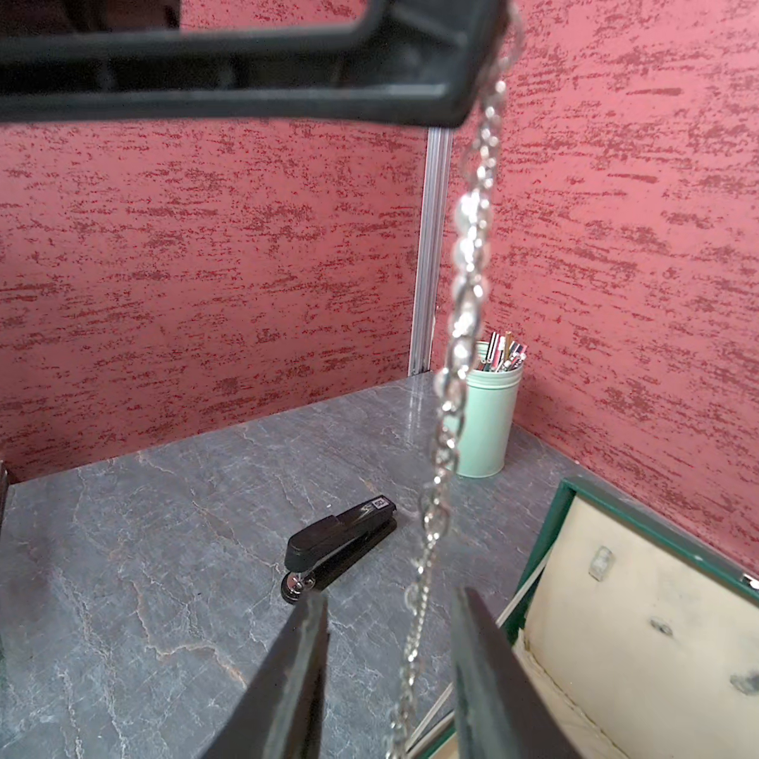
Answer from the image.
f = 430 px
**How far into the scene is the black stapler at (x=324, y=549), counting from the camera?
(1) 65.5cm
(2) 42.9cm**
(2) 42.9cm

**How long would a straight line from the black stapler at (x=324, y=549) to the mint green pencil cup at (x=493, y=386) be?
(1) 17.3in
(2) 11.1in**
(2) 11.1in

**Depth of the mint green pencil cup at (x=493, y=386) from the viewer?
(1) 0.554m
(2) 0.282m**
(1) 0.554m

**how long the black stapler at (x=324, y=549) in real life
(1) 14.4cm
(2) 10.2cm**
(1) 14.4cm

